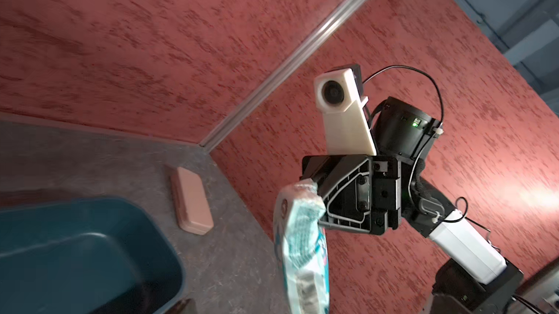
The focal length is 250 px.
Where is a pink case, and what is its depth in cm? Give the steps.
Pixel: (191, 204)
Opposite edges: (180, 167), (199, 233)
Size in pixels = sqrt((199 - 180)**2 + (233 - 167)**2) = 69 px
True size ~ 16.3 cm
Distance = focal length * true size / size in pixels = 250 * 16.3 / 69 = 59.1 cm
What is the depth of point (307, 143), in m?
0.869
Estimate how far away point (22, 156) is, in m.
0.344
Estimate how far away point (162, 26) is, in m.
0.453
